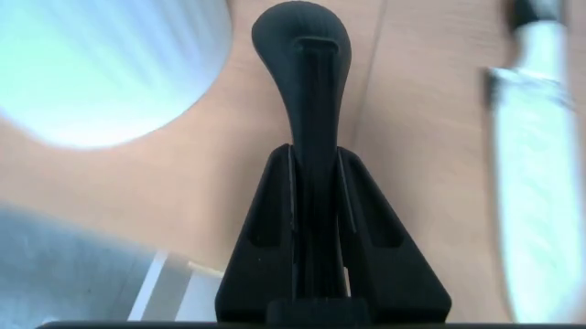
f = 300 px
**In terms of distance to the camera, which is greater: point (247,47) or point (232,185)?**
point (247,47)

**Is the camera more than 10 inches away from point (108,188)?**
Nope.

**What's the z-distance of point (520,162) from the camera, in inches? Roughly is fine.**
7

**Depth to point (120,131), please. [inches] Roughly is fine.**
8

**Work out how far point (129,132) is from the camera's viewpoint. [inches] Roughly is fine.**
8

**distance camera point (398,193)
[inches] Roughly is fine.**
7

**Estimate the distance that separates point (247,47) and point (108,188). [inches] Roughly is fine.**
5

